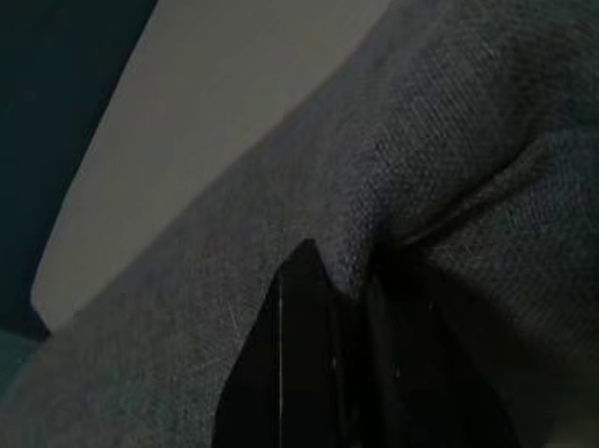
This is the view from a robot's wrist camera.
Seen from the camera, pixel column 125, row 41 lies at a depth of 876 millimeters.
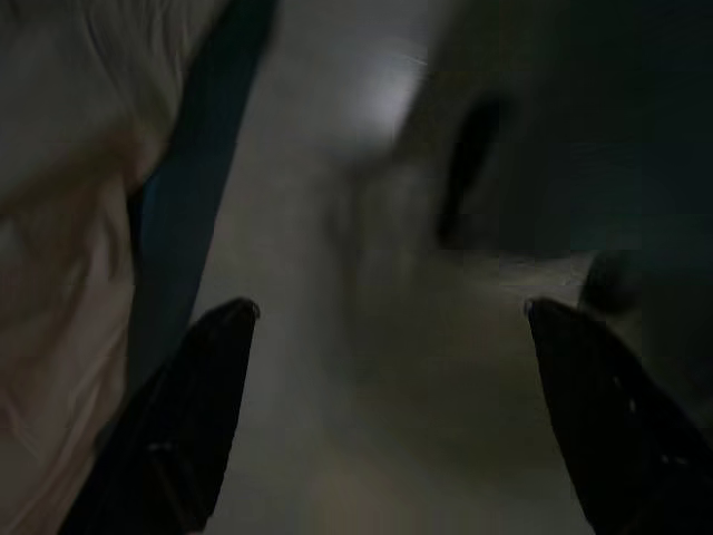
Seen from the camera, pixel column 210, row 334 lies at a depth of 88 millimeters.
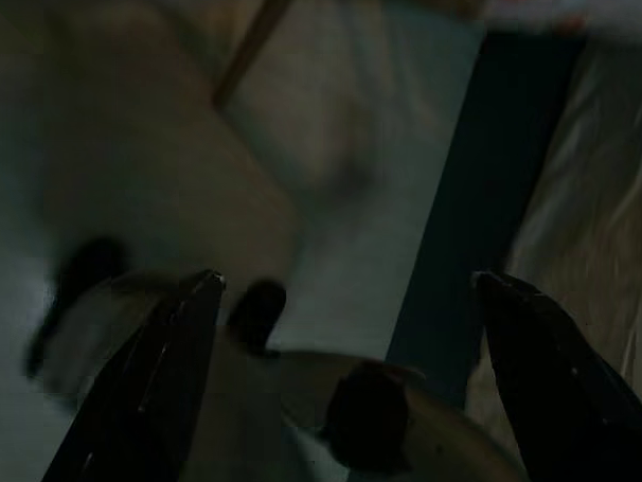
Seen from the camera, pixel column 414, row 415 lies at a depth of 345 millimeters.
